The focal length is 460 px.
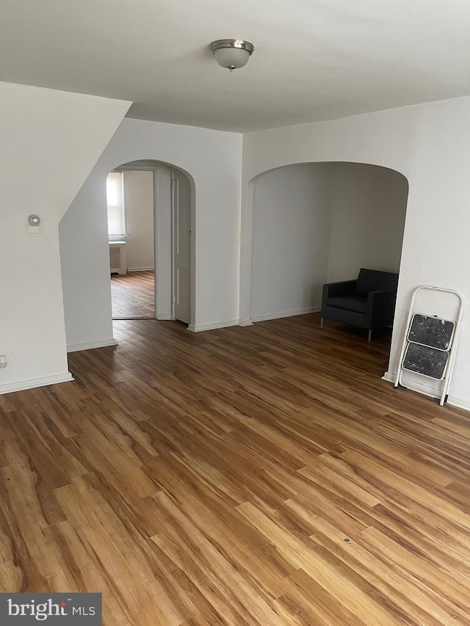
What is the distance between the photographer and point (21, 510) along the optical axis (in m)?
2.51

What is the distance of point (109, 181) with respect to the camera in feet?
33.7

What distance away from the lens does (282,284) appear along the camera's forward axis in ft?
22.2

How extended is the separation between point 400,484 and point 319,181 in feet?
16.2

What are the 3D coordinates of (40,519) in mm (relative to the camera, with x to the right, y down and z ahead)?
(-1038, 1106, 2439)

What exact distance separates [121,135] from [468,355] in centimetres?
406

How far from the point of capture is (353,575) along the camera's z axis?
2111 mm

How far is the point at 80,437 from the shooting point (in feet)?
10.8

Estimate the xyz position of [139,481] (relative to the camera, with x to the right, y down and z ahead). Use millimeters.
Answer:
(-579, 1028, 2779)

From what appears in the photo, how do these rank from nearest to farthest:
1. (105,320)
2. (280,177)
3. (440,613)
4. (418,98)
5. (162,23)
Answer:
1. (440,613)
2. (162,23)
3. (418,98)
4. (105,320)
5. (280,177)

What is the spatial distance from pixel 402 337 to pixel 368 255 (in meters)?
2.56

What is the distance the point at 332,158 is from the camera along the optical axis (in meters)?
4.70

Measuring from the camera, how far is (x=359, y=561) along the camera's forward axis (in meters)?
2.20

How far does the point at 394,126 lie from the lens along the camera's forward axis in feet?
13.4

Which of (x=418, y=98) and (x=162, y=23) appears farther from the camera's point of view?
(x=418, y=98)

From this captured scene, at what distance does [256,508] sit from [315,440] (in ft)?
2.98

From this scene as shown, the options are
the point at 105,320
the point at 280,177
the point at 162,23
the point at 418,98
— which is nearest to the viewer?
the point at 162,23

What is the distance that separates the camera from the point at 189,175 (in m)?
5.50

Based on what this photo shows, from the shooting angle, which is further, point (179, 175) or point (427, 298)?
point (179, 175)

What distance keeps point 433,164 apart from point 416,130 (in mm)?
345

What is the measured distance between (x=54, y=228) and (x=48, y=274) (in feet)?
1.33

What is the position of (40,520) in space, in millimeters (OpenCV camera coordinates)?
(-1039, 1107, 2434)
